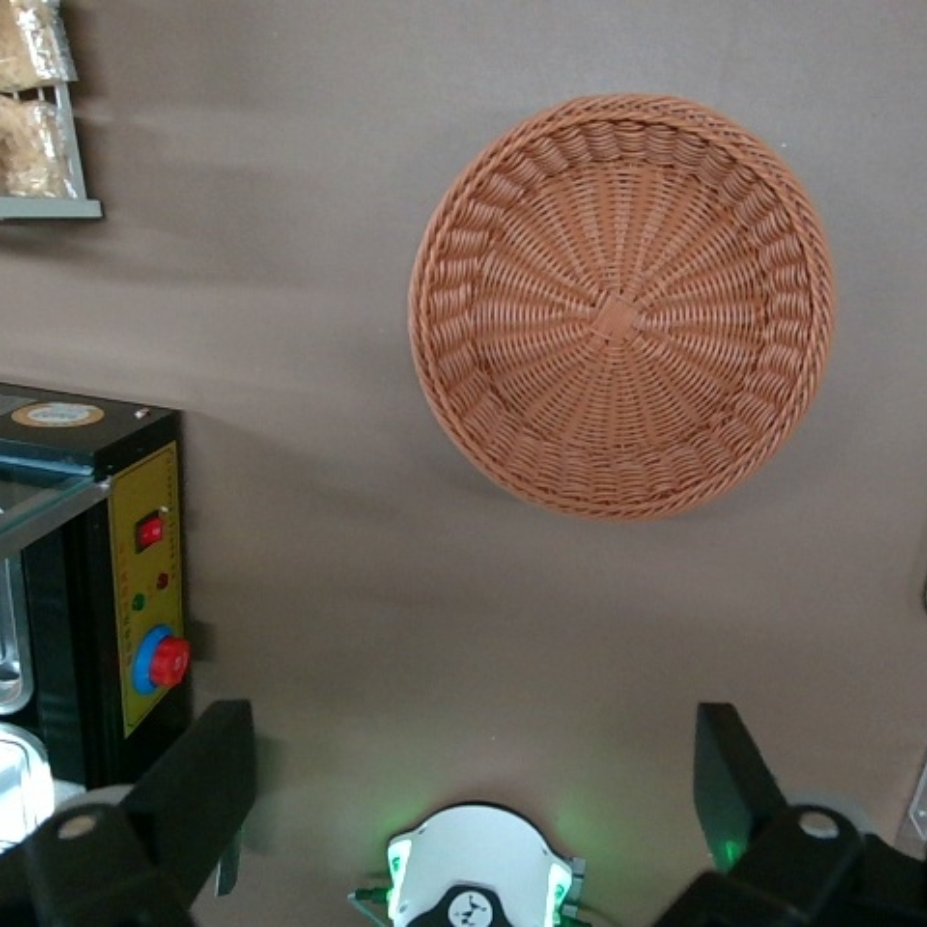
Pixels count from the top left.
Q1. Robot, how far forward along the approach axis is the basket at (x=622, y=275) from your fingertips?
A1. Still 41.1 centimeters.

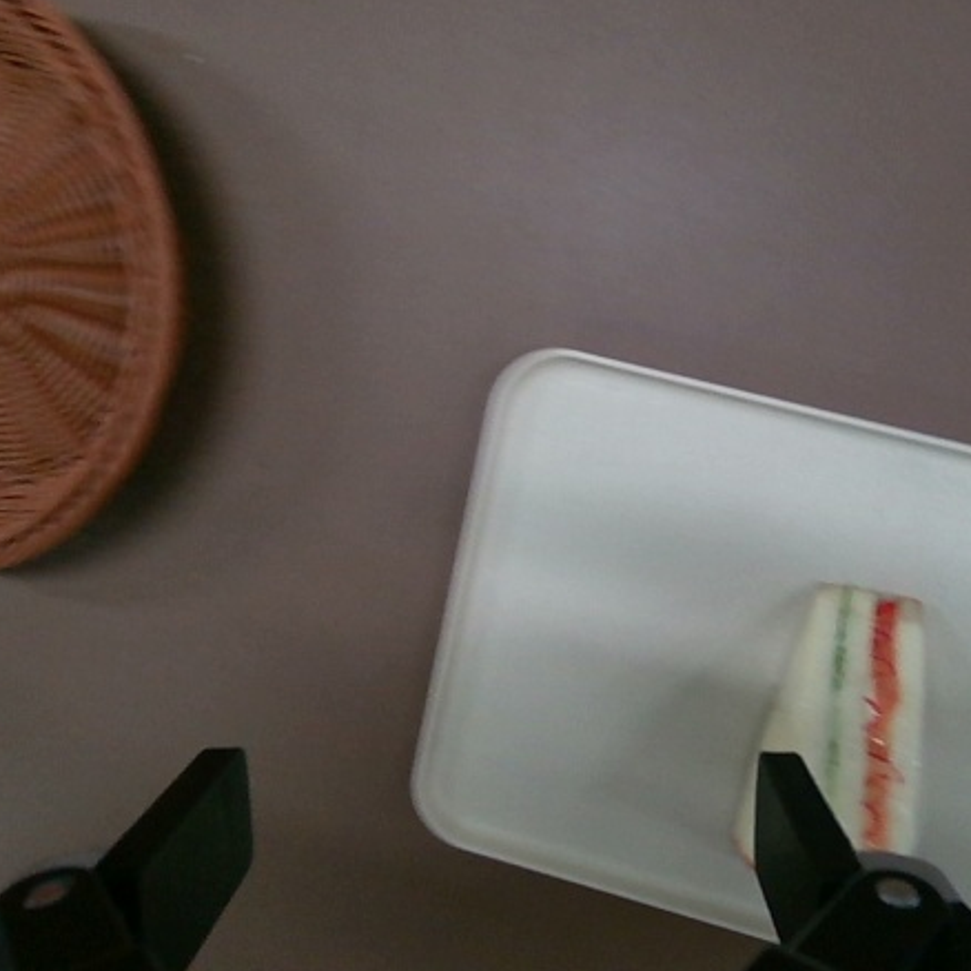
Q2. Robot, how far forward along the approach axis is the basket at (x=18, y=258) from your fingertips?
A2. Still 28.8 centimeters.

